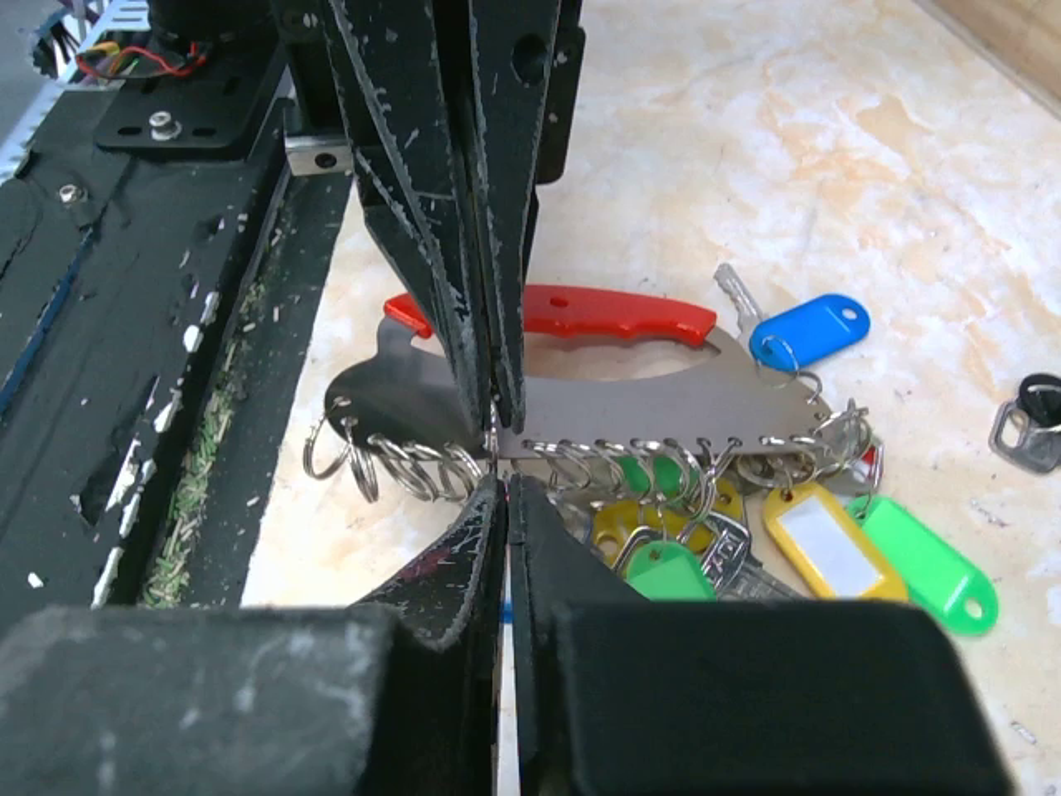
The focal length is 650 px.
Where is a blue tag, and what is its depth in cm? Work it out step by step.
Location: (789, 340)
Edge pixels: (797, 307), (820, 359)
Size in the image = sqrt((820 - 797)^2 + (359 - 307)^2) = 57 px
Real size ≈ 2.1 cm
Depth = focal length * real size / size in the image = 650 * 2.1 / 57 = 23.9 cm
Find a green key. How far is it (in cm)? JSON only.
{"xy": [949, 587], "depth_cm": 18.4}
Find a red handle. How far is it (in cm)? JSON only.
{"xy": [557, 310], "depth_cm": 23.0}
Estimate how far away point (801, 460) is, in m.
0.189
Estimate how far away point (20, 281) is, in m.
0.255
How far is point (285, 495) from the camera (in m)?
0.212
